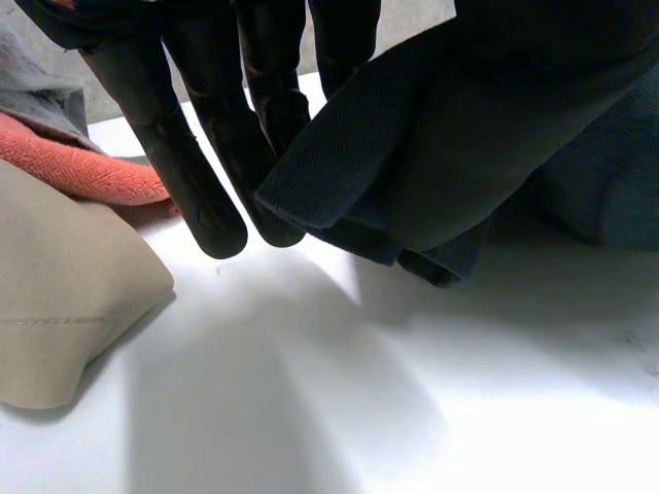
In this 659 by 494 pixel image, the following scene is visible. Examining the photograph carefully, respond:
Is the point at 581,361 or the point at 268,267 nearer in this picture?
the point at 581,361

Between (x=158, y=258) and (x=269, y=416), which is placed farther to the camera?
(x=158, y=258)

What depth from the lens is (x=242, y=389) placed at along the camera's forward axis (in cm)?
15.2

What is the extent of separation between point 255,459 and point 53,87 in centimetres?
34.9

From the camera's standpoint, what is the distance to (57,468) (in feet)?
0.441

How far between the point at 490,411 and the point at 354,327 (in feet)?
0.199

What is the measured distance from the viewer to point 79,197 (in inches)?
9.18

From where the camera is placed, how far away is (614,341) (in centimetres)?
15.0

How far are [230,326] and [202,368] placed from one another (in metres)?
0.024

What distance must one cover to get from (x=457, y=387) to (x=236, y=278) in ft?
0.397

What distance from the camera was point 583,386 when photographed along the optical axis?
136 mm

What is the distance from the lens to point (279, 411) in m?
0.143

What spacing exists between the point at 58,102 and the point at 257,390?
1.104ft

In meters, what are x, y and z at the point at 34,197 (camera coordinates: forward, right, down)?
(0.174, -0.129, -0.023)

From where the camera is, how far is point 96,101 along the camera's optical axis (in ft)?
1.975

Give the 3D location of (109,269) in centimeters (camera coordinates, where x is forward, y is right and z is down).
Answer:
(17.7, -9.7, 0.8)

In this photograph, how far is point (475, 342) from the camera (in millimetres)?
158

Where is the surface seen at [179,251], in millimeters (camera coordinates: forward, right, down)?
(239, -89, 1)

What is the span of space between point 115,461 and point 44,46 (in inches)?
24.79

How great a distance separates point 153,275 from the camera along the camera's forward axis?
19.4 cm
